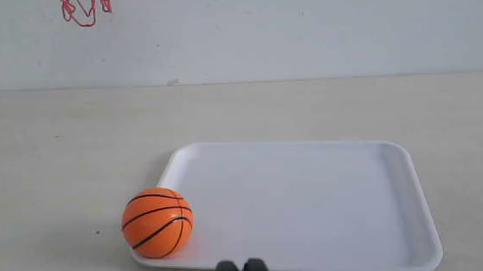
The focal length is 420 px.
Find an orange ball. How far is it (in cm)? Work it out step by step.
Location: (157, 222)
Edge pixels: (122, 222), (193, 222)
Apparent size = 193 - 122 = 71 px
Physical size ≈ 5.8 cm
Depth = focal length × physical size / apparent size = 420 × 5.8 / 71 = 34.3 cm
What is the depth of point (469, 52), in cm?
59.4
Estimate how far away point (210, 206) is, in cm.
42.2
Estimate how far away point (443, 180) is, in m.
0.415
